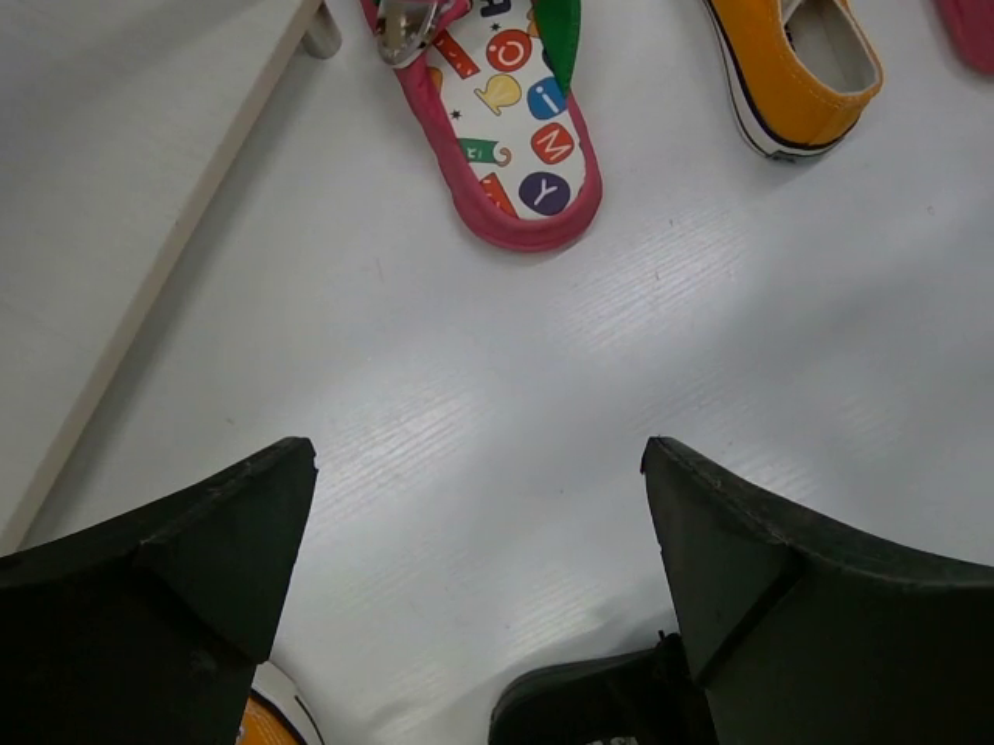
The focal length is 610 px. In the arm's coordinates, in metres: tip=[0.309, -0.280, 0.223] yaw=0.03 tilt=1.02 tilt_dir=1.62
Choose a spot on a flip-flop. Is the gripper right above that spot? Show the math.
Flip-flop: at (485, 65)
Going straight down, the gripper lands at: (504, 455)
Gap right in the image ≈ -0.008 m
Gap up in the image ≈ 0.214 m
Image right, in the arm's axes = (cos(yaw), sin(yaw)) = (cos(0.03), sin(0.03)) = (1.000, 0.030)
Image up, in the arm's axes = (-sin(yaw), cos(yaw)) = (-0.030, 1.000)
Move = gap right · image right + gap up · image up = -0.008 · (1.000, 0.030) + 0.214 · (-0.030, 1.000) = (-0.014, 0.214) m
Goal = tip + move = (0.309, -0.280) + (-0.014, 0.214) = (0.295, -0.066) m
Distance to move = √((-0.014)² + 0.214²) = 0.214 m
Lined up (within 0.02 m)? 0.214 ≥ 0.02, so no
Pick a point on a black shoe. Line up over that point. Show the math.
Black shoe: at (629, 699)
Going straight down, the gripper lands at: (504, 455)
Gap right in the image ≈ 0.062 m
Gap up in the image ≈ -0.119 m
Image right, in the arm's axes = (cos(yaw), sin(yaw)) = (cos(0.03), sin(0.03)) = (1.000, 0.030)
Image up, in the arm's axes = (-sin(yaw), cos(yaw)) = (-0.030, 1.000)
Move = gap right · image right + gap up · image up = 0.062 · (1.000, 0.030) + (-0.119) · (-0.030, 1.000) = (0.066, -0.117) m
Goal = tip + move = (0.309, -0.280) + (0.066, -0.117) = (0.375, -0.397) m
Distance to move = √(0.066² + (-0.117)²) = 0.134 m
Lined up to begin with (within 0.02 m)? 0.134 ≥ 0.02, so no
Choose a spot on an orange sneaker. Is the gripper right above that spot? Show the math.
Orange sneaker: at (802, 65)
Going straight down, the gripper lands at: (504, 455)
Gap right in the image ≈ 0.152 m
Gap up in the image ≈ 0.191 m
Image right, in the arm's axes = (cos(yaw), sin(yaw)) = (cos(0.03), sin(0.03)) = (1.000, 0.030)
Image up, in the arm's axes = (-sin(yaw), cos(yaw)) = (-0.030, 1.000)
Move = gap right · image right + gap up · image up = 0.152 · (1.000, 0.030) + 0.191 · (-0.030, 1.000) = (0.146, 0.196) m
Goal = tip + move = (0.309, -0.280) + (0.146, 0.196) = (0.455, -0.084) m
Distance to move = √(0.146² + 0.196²) = 0.244 m
Lined up (within 0.02 m)? 0.244 ≥ 0.02, so no
